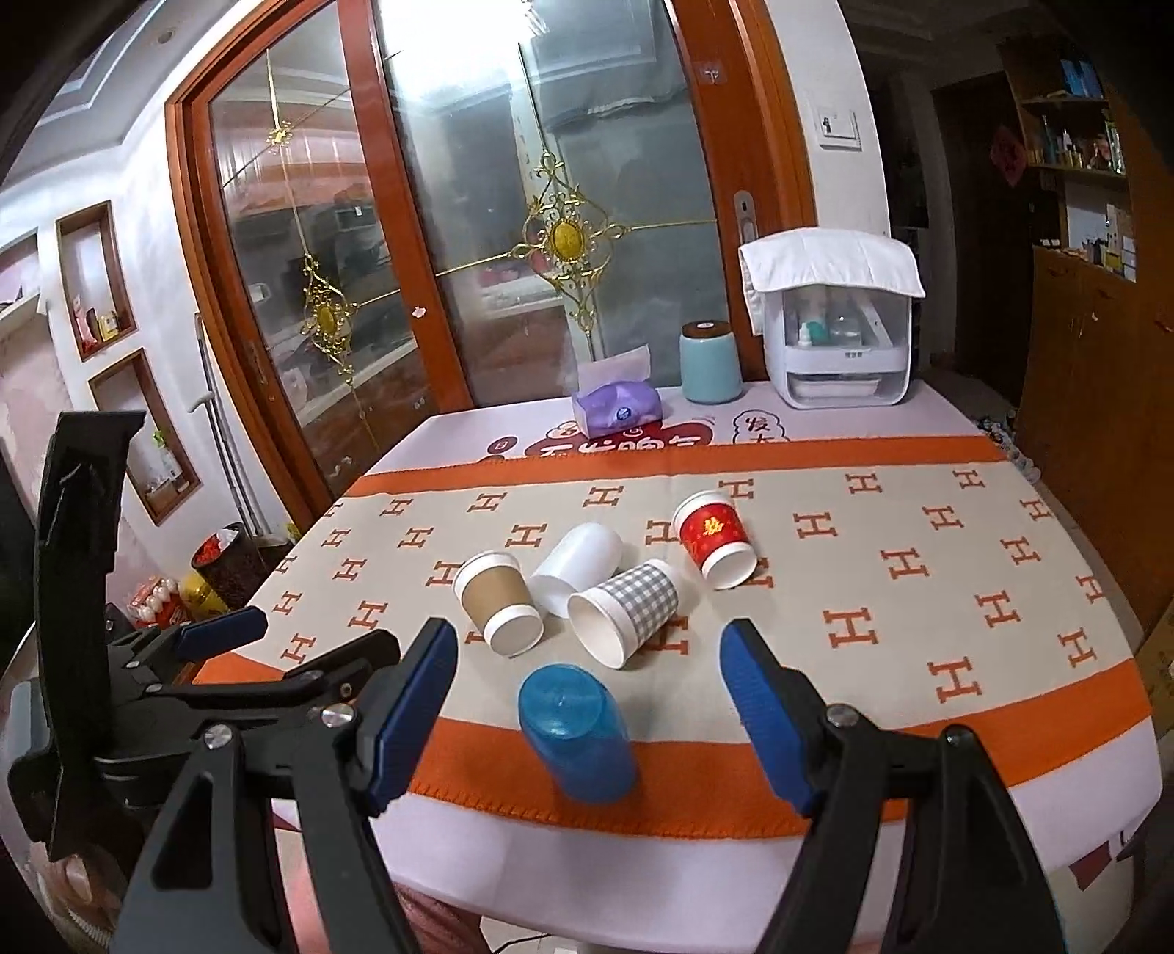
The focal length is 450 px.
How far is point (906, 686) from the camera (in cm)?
27.5
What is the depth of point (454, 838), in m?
0.255
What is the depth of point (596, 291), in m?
0.830
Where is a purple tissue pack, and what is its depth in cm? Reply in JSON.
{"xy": [621, 405], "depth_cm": 72.2}
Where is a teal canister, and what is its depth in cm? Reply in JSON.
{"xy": [711, 372], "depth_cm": 73.0}
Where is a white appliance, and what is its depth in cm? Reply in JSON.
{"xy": [829, 296], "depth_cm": 58.4}
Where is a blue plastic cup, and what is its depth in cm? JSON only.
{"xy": [572, 723], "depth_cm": 22.9}
